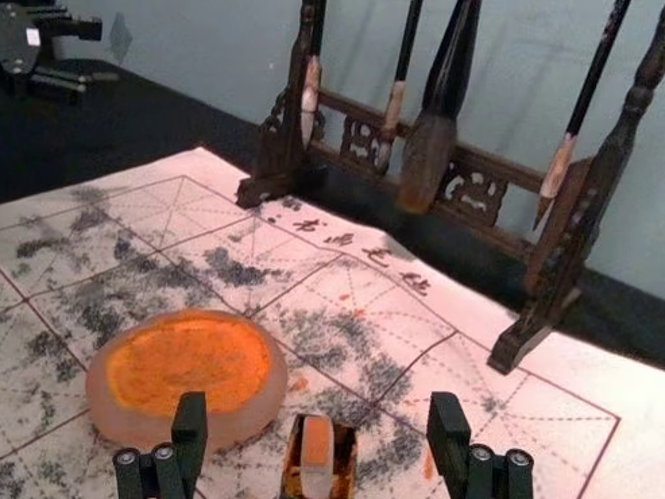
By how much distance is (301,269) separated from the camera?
0.389 m

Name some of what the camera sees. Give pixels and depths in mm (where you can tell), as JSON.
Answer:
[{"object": "ink dish", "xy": [192, 374], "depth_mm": 277}, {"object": "block", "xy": [317, 447]}]

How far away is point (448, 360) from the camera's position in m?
0.321

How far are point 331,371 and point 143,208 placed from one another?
0.232 m

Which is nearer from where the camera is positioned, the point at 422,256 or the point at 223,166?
the point at 422,256

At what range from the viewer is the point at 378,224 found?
0.465 meters

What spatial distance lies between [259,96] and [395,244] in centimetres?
30.3

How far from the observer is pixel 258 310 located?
0.348m

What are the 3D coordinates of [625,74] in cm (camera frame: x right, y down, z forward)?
(21.4, -12.9, 40.1)

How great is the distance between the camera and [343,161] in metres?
0.433

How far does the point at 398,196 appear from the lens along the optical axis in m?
0.373

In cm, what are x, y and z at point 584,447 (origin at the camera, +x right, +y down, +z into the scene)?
(13.2, 10.4, 29.0)

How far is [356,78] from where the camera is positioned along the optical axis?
547 mm

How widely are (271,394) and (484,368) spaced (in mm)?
139

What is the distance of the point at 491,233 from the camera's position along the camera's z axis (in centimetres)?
36.0

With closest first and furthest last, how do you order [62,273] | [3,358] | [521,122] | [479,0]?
1. [3,358]
2. [479,0]
3. [62,273]
4. [521,122]

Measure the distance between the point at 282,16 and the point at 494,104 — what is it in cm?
25.9

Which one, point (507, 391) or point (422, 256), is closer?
point (507, 391)
